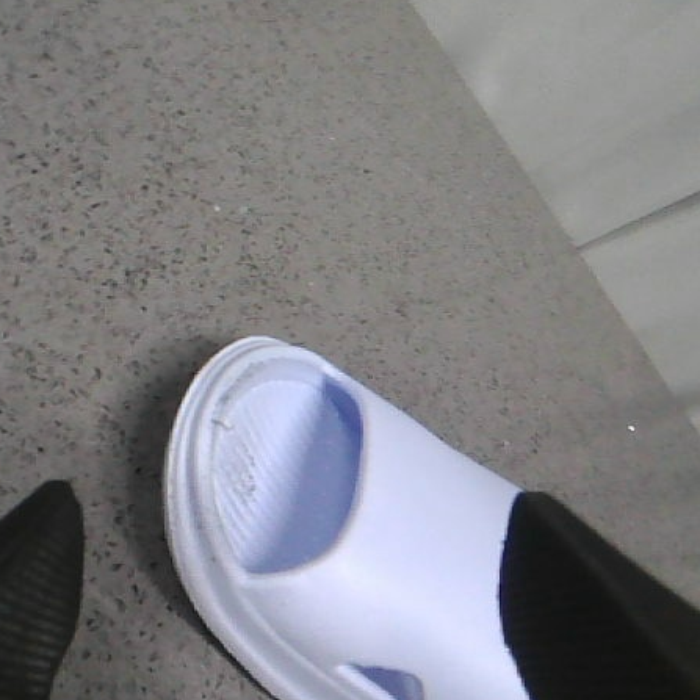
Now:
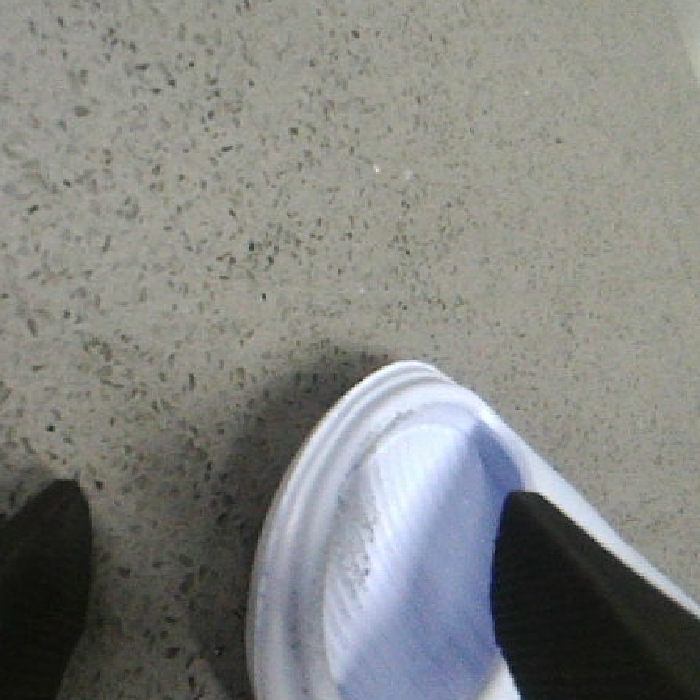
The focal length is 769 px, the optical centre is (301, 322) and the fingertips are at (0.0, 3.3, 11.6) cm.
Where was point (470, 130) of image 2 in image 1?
[289, 172]
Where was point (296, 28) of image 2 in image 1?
[133, 115]
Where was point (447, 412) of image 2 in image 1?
[293, 367]
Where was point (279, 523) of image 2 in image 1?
[174, 446]
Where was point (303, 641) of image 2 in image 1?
[205, 521]
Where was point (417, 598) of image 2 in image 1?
[295, 504]
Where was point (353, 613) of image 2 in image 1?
[245, 515]
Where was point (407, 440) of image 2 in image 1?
[268, 391]
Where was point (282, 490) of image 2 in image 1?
[172, 431]
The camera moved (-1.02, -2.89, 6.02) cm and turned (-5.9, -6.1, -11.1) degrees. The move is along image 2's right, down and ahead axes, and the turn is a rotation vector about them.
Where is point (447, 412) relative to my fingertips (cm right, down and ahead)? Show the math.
Same point in image 1: (293, 367)
Lens distortion: small
Without the rotation = (293, 367) rotated by (5.9, 6.1, 11.1) degrees = (374, 294)
Parallax in y = 294 − 412 = -118 px
Pixels from centre = 294 − 322 = -28 px
Depth = (focal length × move down − pixels from centre × move ahead) / parallax = (769 × (-2.89) − (-28) × 6.02) / (-118) = (-2222.41 − (-168.56)) / (-118) = -2053.85 / (-118) = 17.4 cm
Right of the camera = (x − centre x) × depth / focal length = (447 − 301) × 17.4 / 769 = 3.3 cm
Down from the camera = (y − centre y) × depth / focal length = (412 − 322) × 17.4 / 769 = 2.0 cm
Offset = (right, down, depth) − fingertips = (3.3, 2.0, 17.4) − (0.0, 3.3, 11.6) = (3.3, -1.3, 5.8) cm
Between the fingers? no
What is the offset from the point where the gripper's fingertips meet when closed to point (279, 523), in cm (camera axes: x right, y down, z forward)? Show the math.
Same point in image 1: (174, 446)
Lens distortion: small
Without the rotation = (174, 446) rotated by (5.9, 6.1, 11.1) degrees = (244, 347)
Parallax in y = 347 − 523 = -176 px
Pixels from centre = 347 − 322 = 25 px
Depth = (focal length × move down − pixels from centre × move ahead) / parallax = (769 × (-2.89) − 25 × 6.02) / (-176) = (-2222.41 − 150.5) / (-176) = -2372.91 / (-176) = 13.5 cm
Right of the camera = (x − centre x) × depth / focal length = (279 − 301) × 13.5 / 769 = -0.4 cm
Down from the camera = (y − centre y) × depth / focal length = (523 − 322) × 13.5 / 769 = 3.5 cm
Offset = (right, down, depth) − fingertips = (-0.4, 3.5, 13.5) − (0.0, 3.3, 11.6) = (-0.4, 0.2, 1.9) cm
Between the fingers? no
